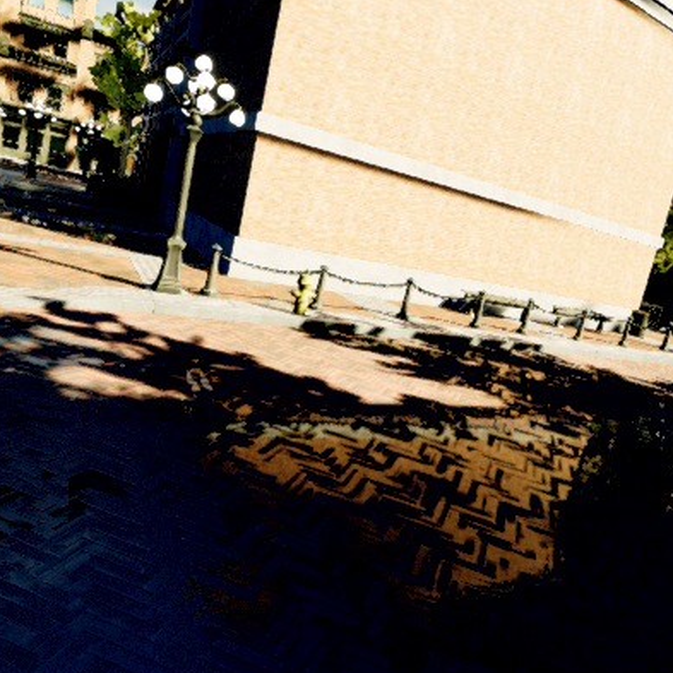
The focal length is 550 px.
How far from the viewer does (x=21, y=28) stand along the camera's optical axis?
42474mm

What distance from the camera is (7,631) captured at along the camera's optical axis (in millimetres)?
2614

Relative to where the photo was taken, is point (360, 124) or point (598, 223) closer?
point (360, 124)

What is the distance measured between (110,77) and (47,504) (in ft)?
107

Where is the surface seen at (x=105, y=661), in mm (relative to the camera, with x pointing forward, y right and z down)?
(2524, -955, 1371)

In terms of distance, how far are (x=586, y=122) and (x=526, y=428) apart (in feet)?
40.2

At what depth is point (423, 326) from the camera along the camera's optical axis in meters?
11.1

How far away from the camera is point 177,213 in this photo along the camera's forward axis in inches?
353

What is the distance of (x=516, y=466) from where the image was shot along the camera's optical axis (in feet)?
17.5

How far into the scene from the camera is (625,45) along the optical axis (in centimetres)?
1473

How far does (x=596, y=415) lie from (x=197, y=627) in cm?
670

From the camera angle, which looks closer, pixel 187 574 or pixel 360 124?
pixel 187 574

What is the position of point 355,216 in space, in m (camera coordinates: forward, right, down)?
(12.99, 0.52, -2.87)

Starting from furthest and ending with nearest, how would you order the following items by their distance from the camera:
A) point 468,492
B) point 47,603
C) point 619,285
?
point 619,285
point 468,492
point 47,603

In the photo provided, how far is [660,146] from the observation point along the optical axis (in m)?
16.5

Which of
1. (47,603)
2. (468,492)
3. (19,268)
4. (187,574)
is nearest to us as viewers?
(47,603)

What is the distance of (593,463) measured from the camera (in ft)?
19.1

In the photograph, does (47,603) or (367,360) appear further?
(367,360)

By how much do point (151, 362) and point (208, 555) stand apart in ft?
11.1

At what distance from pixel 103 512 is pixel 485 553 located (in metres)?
2.47

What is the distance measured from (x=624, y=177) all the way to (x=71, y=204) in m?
18.4

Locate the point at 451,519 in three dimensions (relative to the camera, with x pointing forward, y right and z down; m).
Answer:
(4.14, 0.89, 1.38)

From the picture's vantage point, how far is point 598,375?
10.6 metres
